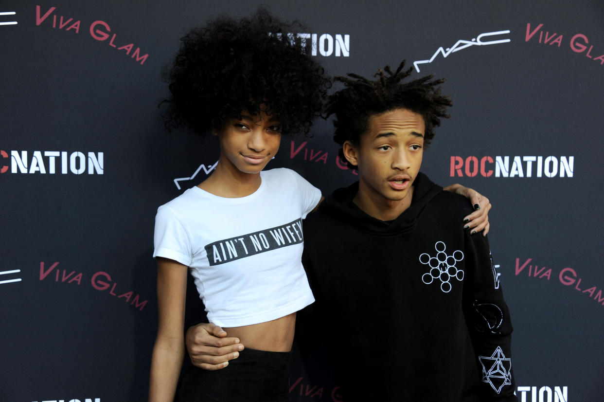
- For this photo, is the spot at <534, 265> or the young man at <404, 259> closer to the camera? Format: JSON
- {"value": "young man at <404, 259>"}
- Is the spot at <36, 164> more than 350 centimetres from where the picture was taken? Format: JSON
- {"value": false}
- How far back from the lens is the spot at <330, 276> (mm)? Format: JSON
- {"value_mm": 1528}
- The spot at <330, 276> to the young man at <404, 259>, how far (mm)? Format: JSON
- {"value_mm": 195}
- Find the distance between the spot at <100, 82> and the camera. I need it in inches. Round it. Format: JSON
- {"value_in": 70}
